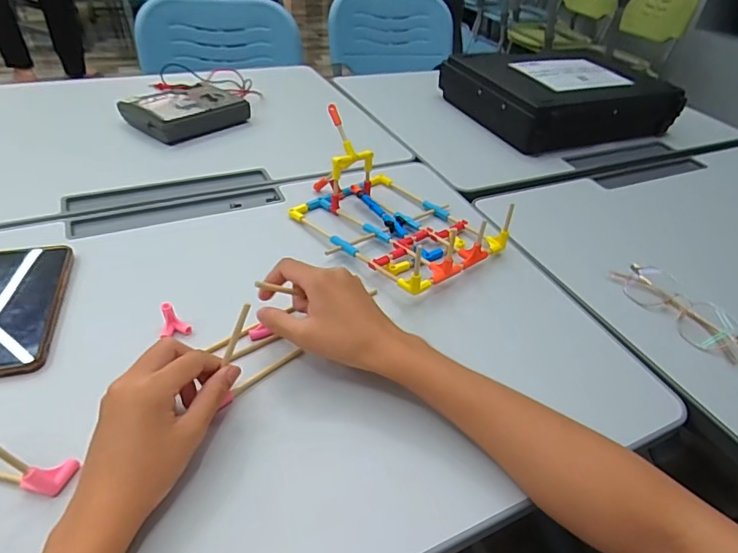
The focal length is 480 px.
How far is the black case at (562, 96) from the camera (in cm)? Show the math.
Edges: (446, 101), (683, 90)
Real size: about 44.5 cm
Size in the image = sqrt((683 - 446)^2 + (101 - 90)^2) = 237 px
Depth = focal length * real size / size in the image = 480 * 44.5 / 237 = 90.1 cm
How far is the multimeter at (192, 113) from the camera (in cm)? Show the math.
Edges: (131, 126), (247, 100)
Real size: about 18.4 cm
Size in the image = sqrt((247 - 131)^2 + (126 - 100)^2) = 119 px
Depth = focal length * real size / size in the image = 480 * 18.4 / 119 = 74.2 cm
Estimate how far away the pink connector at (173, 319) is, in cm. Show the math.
Edges: (168, 302), (168, 337)
Real size: about 3.2 cm
Size in the image = 337 - 302 = 35 px
Depth = focal length * real size / size in the image = 480 * 3.2 / 35 = 43.9 cm
